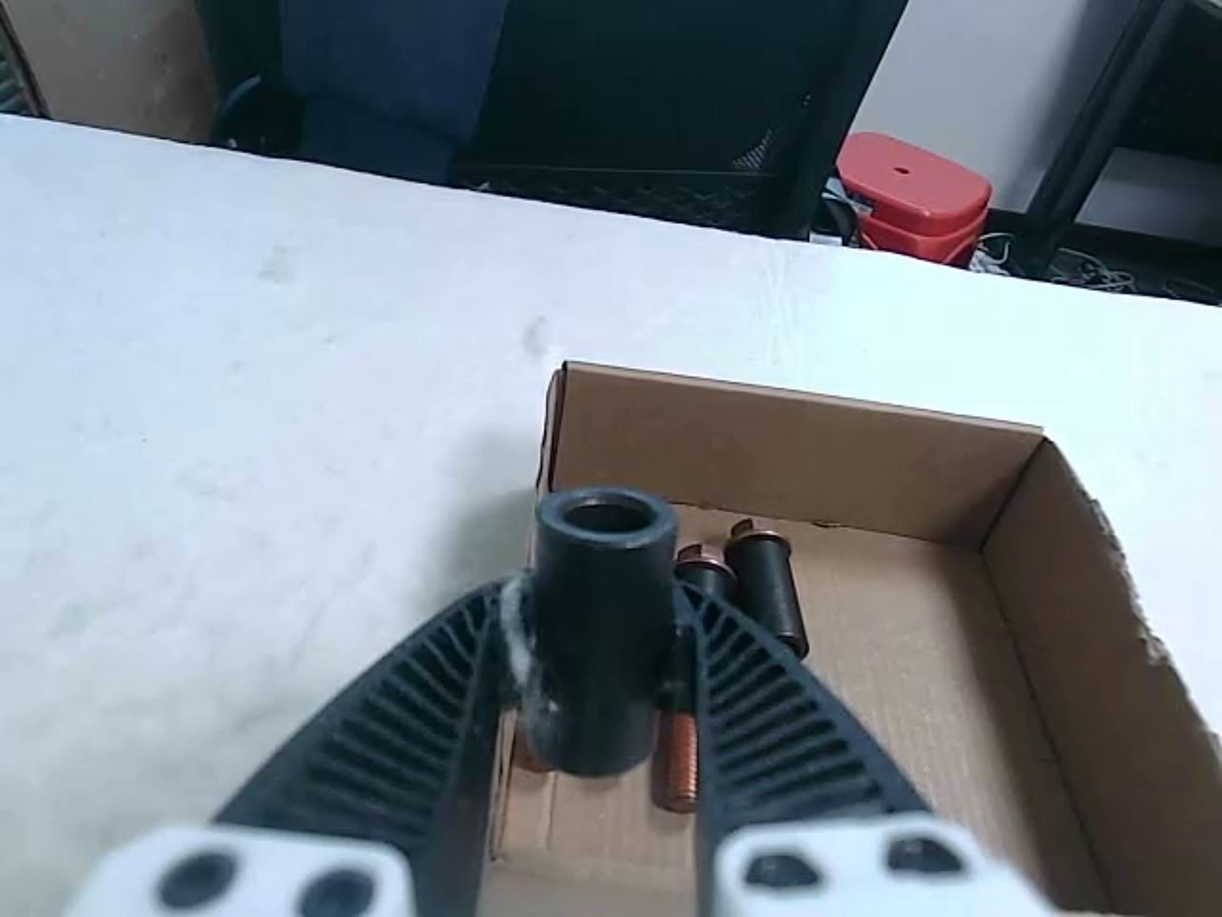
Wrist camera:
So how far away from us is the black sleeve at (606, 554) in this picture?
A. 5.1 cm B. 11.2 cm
B.
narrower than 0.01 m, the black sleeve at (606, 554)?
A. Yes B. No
B.
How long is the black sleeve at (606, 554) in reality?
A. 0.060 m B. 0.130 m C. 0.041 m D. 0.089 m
C.
